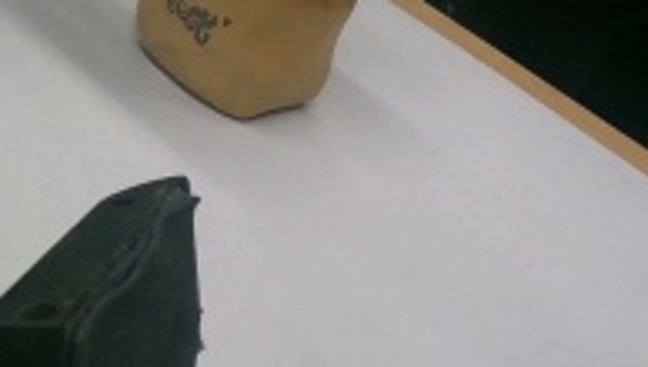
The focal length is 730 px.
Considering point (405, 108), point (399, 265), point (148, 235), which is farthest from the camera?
point (405, 108)

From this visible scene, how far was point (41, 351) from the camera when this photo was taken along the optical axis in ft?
0.209

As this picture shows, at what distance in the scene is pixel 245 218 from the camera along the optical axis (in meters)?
0.251

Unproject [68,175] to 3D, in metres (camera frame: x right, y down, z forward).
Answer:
(-0.081, -0.003, 0.239)

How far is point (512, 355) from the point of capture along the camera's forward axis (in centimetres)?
23.9

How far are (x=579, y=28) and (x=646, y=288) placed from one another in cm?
150.0

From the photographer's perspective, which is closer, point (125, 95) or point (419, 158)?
point (125, 95)

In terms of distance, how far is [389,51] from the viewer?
1.371 ft

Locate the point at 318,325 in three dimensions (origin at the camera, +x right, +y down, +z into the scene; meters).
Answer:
(-0.001, 0.043, 0.222)

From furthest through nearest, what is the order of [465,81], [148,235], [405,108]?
[465,81]
[405,108]
[148,235]

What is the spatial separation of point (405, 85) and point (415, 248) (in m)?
0.141

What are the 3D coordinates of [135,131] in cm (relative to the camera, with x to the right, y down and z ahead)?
(-6.8, -1.9, 27.1)

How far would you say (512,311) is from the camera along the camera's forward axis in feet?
0.846

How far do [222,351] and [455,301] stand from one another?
90mm

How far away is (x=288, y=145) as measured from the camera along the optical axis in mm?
299

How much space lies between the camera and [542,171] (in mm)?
360

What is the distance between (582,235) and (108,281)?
28.7 cm

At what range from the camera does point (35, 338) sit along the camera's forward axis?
0.208 ft

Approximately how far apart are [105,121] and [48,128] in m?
0.021

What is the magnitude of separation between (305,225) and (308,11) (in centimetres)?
8.3

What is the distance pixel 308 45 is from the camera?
290 millimetres

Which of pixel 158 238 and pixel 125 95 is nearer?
pixel 158 238

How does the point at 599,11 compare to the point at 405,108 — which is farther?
the point at 599,11
